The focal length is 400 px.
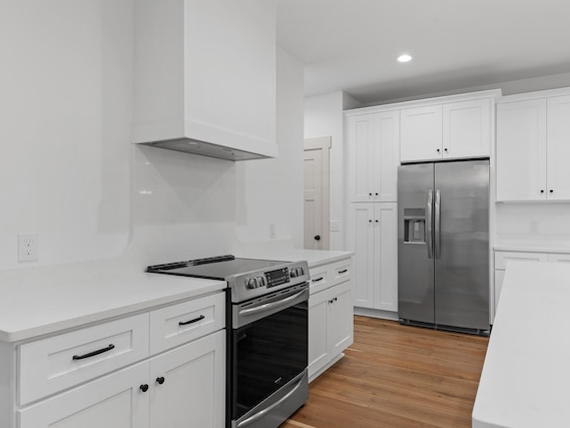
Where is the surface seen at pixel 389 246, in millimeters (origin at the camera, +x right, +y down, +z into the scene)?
(1197, 368, 4540)

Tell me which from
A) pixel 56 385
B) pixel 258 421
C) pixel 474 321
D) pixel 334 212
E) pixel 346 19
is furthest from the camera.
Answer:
pixel 334 212

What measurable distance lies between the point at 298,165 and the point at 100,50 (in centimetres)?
212

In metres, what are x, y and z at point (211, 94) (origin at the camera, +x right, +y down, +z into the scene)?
(-0.39, -0.64, 2.14)

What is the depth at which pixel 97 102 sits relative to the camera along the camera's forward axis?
2.03 m

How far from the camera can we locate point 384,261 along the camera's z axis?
15.0 feet

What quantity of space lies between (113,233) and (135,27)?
113cm

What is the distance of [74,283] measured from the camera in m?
1.86

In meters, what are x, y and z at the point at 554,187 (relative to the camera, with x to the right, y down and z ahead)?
(2.71, -0.26, 3.94)

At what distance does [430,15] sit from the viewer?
2958 mm

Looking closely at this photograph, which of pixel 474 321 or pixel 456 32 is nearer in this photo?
pixel 456 32

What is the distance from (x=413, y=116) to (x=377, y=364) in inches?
106

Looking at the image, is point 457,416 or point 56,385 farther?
point 457,416

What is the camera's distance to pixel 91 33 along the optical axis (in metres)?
2.00

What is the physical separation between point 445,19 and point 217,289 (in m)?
2.66

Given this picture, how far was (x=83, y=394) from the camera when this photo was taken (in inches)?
51.0

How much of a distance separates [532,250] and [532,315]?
2966 mm

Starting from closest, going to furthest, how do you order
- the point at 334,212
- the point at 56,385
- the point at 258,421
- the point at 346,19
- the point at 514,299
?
the point at 56,385, the point at 514,299, the point at 258,421, the point at 346,19, the point at 334,212

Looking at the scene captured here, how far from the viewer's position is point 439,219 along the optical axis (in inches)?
162

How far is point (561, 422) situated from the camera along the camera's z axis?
57 centimetres

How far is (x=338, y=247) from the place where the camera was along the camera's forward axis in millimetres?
4840

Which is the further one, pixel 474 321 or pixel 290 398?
pixel 474 321

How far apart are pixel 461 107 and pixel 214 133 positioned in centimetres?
312
